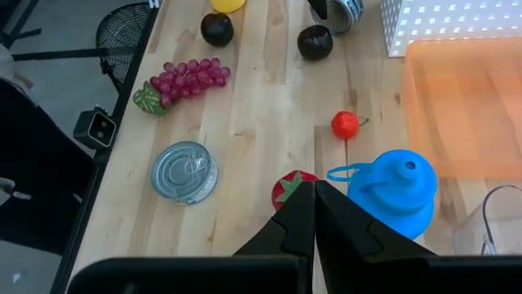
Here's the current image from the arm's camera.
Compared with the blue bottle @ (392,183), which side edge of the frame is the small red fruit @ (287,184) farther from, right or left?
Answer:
right
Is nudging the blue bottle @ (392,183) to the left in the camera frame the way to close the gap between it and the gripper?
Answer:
yes
